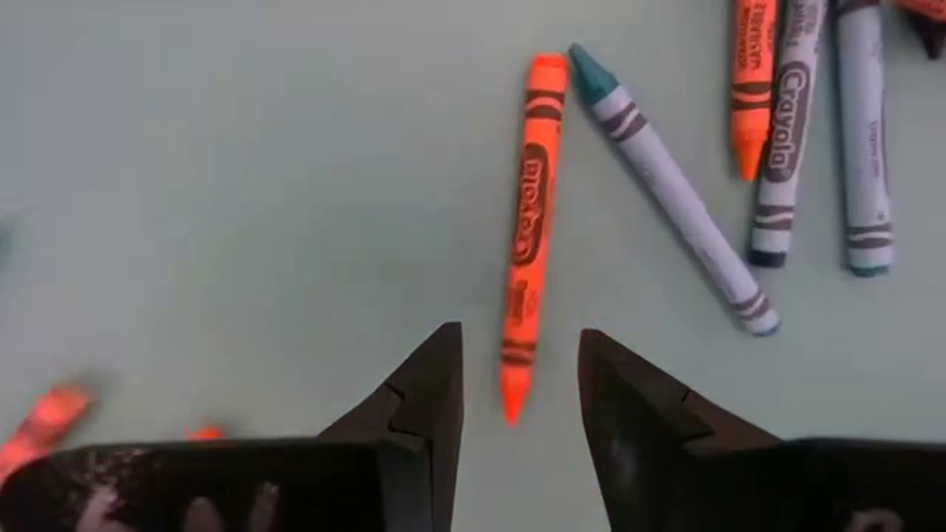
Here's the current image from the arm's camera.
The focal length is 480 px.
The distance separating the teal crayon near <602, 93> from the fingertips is 6.5 centimeters.
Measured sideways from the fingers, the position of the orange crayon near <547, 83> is 0.7 centimeters to the right.
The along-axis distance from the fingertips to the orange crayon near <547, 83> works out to 2.8 centimeters.
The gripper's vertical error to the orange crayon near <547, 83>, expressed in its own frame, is 5.7 centimeters up.
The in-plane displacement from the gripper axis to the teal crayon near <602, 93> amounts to 2.0 centimeters to the right and 5.5 centimeters up.
